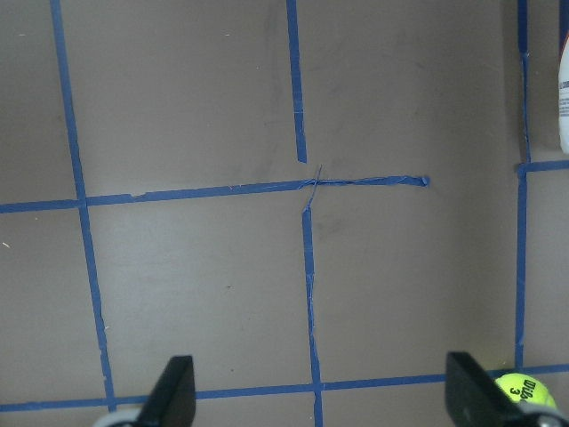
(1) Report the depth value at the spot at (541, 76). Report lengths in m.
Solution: 0.429 metres.
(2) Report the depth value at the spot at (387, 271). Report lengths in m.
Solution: 0.459 metres.
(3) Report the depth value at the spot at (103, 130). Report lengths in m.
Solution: 0.436 metres.
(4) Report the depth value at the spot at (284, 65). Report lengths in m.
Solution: 0.427 metres.
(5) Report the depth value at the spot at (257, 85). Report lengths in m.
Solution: 0.430 metres.
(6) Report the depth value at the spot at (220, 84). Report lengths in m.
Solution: 0.429 metres.
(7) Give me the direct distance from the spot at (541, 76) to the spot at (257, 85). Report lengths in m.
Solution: 0.297 metres.
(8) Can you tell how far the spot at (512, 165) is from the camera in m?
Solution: 0.442 metres.
